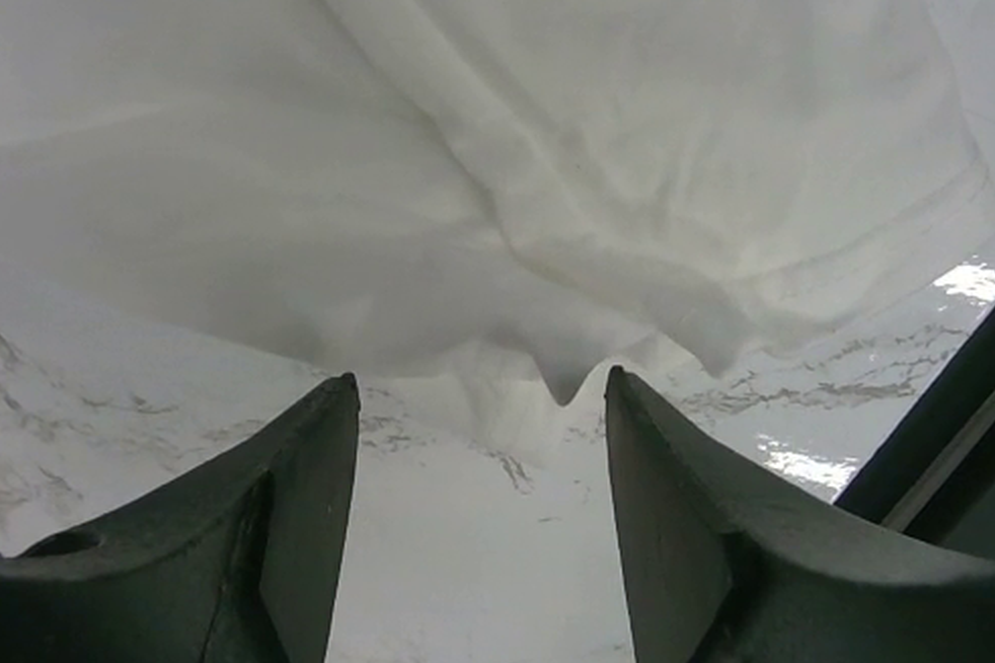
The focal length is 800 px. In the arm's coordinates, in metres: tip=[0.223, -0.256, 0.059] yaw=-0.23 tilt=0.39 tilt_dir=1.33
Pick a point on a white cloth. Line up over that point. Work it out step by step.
White cloth: pixel (497, 98)
Going straight down, the gripper lands at: (480, 283)
Offset right in the picture ≈ 0.004 m
Offset up in the picture ≈ 0.044 m
Picture right, in the arm's axes = (cos(yaw), sin(yaw)) = (cos(-0.23), sin(-0.23)) = (0.974, -0.228)
Picture up, in the arm's axes = (-sin(yaw), cos(yaw)) = (0.228, 0.974)
Move = offset right * picture right + offset up * picture up = 0.004 * (0.974, -0.228) + 0.044 * (0.228, 0.974) = (0.014, 0.042) m
New position = tip + move = (0.223, -0.256) + (0.014, 0.042) = (0.237, -0.214) m
Distance to move = sqrt(0.014^2 + 0.042^2) = 0.044 m
Lined up before moving (within 0.02 m)? 0.044 >= 0.02, so no
